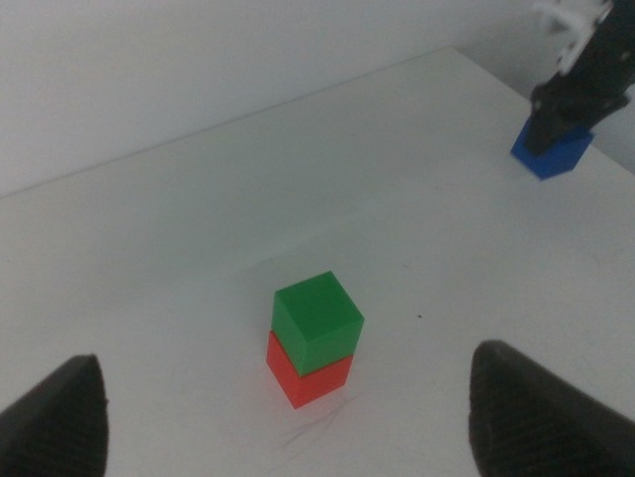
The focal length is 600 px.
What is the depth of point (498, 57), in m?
0.967
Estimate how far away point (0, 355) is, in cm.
53.3
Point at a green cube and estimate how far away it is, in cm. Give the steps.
Position in the image: (316, 325)
Edges: (299, 282), (335, 361)
Size in the image = √((335 - 299)² + (361 - 282)²) = 87 px
True size ≈ 6.7 cm
Distance = focal length × true size / size in the image = 600 × 6.7 / 87 = 46.2 cm
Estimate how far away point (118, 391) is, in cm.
51.5
